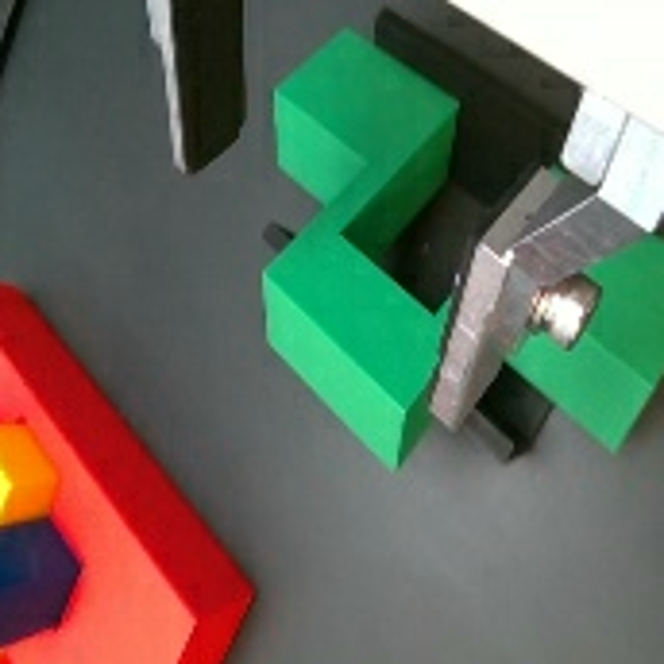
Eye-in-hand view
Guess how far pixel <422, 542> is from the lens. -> Roughly 0.273 metres.
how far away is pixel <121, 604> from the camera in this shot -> Roughly 0.273 metres.
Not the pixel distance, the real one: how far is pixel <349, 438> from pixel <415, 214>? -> Roughly 0.085 metres.
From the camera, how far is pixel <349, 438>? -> Roughly 0.290 metres.
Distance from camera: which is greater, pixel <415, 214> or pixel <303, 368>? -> Pixel <415, 214>.
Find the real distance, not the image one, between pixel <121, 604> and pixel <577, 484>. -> Roughly 0.205 metres.
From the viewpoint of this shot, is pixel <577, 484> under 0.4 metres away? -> Yes.
